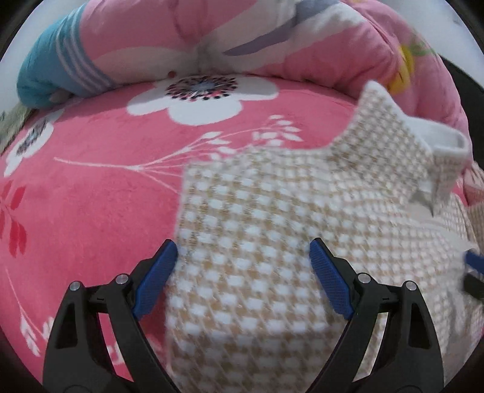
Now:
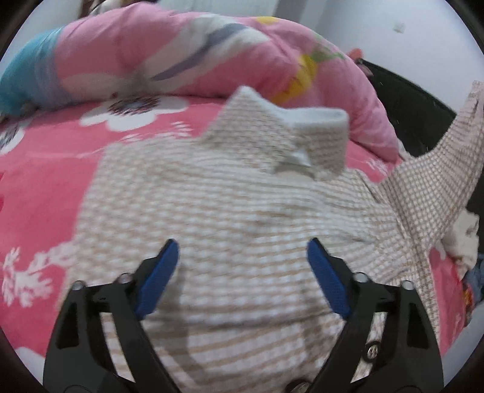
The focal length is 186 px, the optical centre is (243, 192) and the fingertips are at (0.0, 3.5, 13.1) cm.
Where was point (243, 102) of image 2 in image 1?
[379, 106]
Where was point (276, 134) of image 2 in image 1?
[412, 157]
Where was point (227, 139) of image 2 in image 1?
[365, 159]
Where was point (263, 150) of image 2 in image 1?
[401, 178]
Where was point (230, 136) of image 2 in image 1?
[369, 155]
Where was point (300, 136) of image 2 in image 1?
[434, 164]
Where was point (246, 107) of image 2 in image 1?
[383, 114]
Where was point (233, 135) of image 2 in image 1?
[373, 155]
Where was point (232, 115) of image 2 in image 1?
[370, 124]
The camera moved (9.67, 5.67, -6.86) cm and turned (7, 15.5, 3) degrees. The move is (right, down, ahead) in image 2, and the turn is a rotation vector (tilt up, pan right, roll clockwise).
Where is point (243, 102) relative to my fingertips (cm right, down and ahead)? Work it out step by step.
In image 1: (379, 106)
Lens distortion: too large to triangulate
Depth ≈ 25.7 cm
Right of the camera ≈ 0.0 cm
Down from the camera ≈ -13.5 cm
Offset = (right, down, depth) - fingertips = (0.0, -13.5, 25.7) - (0.0, 3.5, 13.1) = (0.0, -17.0, 12.6) cm
Between the fingers? no
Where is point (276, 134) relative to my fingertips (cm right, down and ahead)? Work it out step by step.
In image 1: (412, 157)
Lens distortion: too large to triangulate
Depth ≈ 25.9 cm
Right of the camera ≈ 4.9 cm
Down from the camera ≈ -8.4 cm
Offset = (right, down, depth) - fingertips = (4.9, -8.4, 25.9) - (0.0, 3.5, 13.1) = (4.9, -11.9, 12.8) cm
Between the fingers? no
